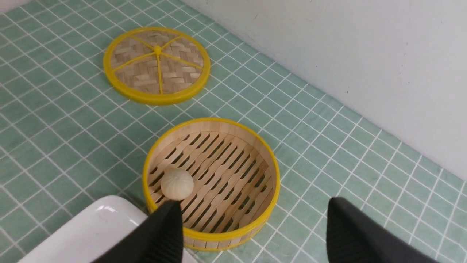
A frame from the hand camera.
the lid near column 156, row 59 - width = 22 centimeters.
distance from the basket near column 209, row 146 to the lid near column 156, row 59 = 25 centimeters.
